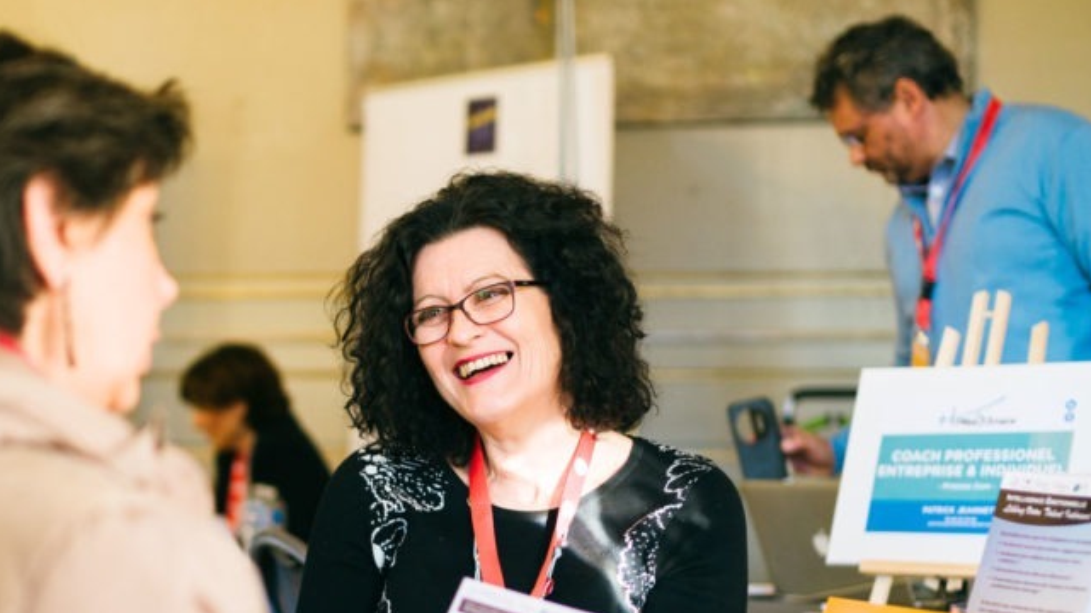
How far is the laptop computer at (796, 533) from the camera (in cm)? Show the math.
Edges: (781, 480), (822, 602)
Physical size ~ 22.3 cm
Size in pixels = sqrt((822 - 781)**2 + (602 - 480)**2) = 129 px
Focal length ~ 1810 px
Depth = focal length * physical size / size in pixels = 1810 * 22.3 / 129 = 312.9 cm
